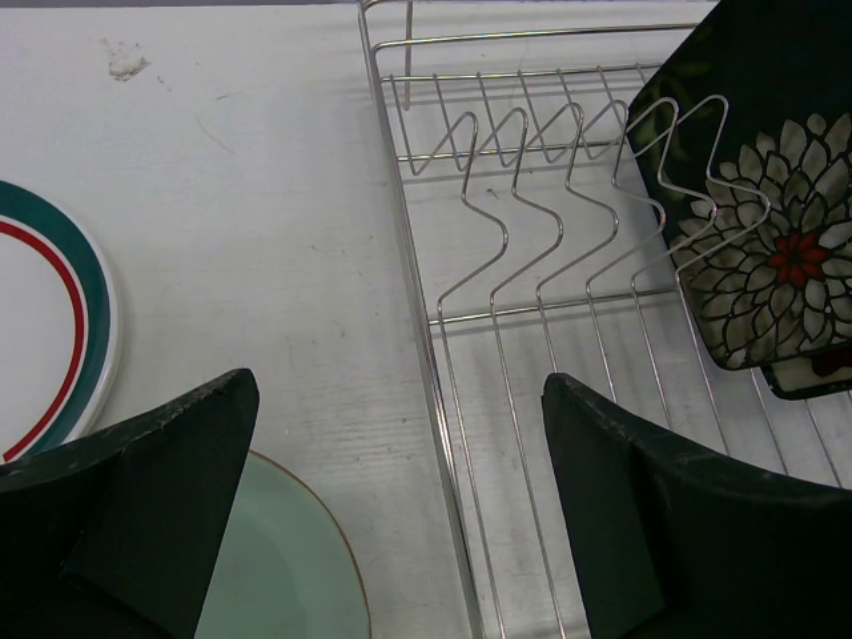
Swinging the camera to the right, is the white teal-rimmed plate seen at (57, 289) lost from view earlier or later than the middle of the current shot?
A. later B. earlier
B
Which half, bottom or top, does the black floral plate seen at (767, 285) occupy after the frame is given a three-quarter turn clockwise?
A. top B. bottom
A
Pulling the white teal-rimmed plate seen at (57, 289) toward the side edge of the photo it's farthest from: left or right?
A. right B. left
A
